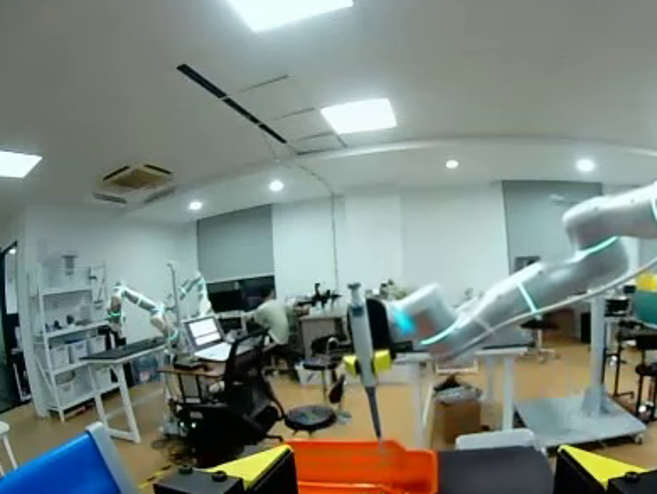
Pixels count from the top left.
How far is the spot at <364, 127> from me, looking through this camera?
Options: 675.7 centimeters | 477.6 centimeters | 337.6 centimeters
337.6 centimeters
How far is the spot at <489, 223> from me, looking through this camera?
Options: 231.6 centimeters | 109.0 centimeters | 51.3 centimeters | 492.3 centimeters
492.3 centimeters
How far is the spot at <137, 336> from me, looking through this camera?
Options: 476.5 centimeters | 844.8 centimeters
476.5 centimeters
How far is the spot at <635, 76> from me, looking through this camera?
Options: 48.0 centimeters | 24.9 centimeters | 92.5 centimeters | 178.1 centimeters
178.1 centimeters
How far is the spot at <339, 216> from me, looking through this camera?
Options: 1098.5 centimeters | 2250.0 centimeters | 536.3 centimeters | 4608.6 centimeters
536.3 centimeters
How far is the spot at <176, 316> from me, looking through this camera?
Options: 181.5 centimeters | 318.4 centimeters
318.4 centimeters
